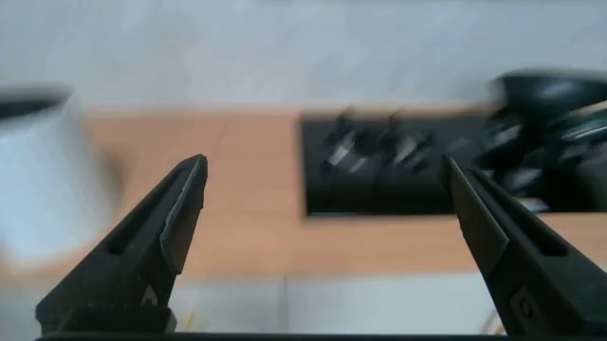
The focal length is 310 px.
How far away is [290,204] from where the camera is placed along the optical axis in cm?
48.2

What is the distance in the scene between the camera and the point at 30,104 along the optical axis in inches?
15.63

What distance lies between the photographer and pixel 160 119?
0.686m

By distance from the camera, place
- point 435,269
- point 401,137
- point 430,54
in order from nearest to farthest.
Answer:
point 435,269 < point 401,137 < point 430,54

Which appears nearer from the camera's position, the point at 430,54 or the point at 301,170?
the point at 301,170

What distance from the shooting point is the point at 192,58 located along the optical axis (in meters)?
0.822

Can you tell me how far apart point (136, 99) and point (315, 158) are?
61.2cm

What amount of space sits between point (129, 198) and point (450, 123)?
0.635 metres

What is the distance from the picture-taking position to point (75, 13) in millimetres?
758

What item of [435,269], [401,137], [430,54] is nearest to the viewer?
[435,269]

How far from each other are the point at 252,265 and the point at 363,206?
0.190 metres

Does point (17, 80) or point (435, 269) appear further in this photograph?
point (17, 80)

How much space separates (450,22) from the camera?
0.782m

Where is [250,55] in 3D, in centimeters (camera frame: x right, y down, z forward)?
(-13.6, -30.6, 82.1)

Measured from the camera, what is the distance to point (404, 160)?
0.571m

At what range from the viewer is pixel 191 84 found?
0.859 metres

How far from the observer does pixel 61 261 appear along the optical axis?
1.404ft

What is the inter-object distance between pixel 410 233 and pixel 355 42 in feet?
1.834

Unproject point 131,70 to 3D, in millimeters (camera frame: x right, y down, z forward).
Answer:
(-465, -274, 841)

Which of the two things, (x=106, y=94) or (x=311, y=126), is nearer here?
(x=311, y=126)

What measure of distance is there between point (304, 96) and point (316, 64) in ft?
0.299

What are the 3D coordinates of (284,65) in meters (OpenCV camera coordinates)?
(-0.049, -0.284, 0.839)

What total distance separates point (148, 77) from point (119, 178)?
0.439 m
